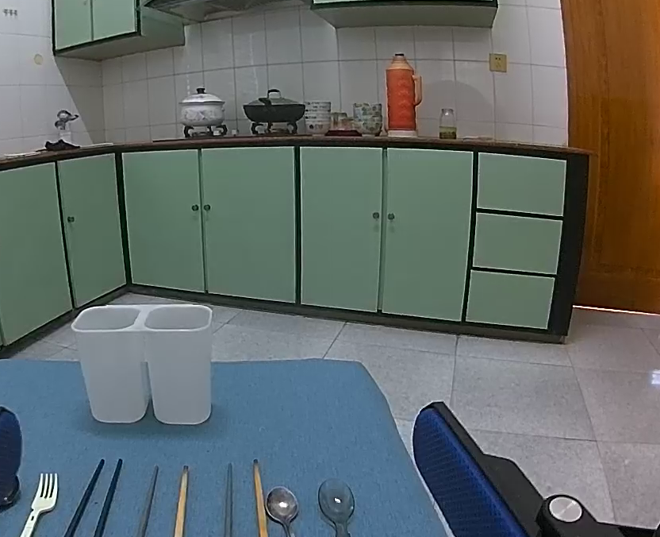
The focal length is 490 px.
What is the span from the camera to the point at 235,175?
2.102 m

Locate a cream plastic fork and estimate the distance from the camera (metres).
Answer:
(31, 531), 0.315 metres

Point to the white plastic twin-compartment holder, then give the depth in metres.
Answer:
[143, 364], 0.494 metres

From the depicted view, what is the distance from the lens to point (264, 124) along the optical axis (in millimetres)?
2279

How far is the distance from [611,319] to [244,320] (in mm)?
1835

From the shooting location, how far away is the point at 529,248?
185.0 centimetres

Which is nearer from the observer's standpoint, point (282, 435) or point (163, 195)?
point (282, 435)

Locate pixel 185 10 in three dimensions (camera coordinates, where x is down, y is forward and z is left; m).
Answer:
(-1.365, 2.227, 0.698)

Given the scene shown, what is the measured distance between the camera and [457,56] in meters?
2.218

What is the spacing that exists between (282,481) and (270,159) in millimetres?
1746

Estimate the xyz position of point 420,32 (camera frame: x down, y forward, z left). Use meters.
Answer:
(-1.160, 2.228, -0.508)

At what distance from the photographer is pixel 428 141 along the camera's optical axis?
6.069 ft

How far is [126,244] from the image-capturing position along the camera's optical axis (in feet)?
7.767

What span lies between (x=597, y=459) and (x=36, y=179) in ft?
7.416

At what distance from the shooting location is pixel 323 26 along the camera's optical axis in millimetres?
2338

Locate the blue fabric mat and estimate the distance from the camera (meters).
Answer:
(297,411), 0.564 meters

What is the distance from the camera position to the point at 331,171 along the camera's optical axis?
198.0 centimetres

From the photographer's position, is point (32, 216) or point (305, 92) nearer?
point (32, 216)

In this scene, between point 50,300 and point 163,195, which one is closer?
point 50,300

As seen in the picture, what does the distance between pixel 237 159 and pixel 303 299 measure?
0.684 metres
